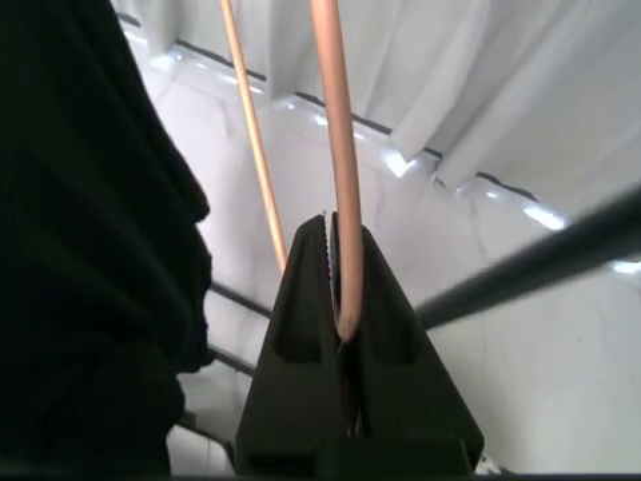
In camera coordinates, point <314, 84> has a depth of 48.9 in.
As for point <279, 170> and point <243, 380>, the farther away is point <279, 170>.
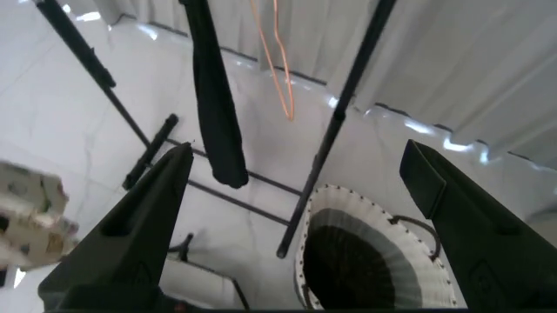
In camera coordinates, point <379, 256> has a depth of 38.3 in.
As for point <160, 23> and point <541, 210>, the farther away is point <160, 23>.
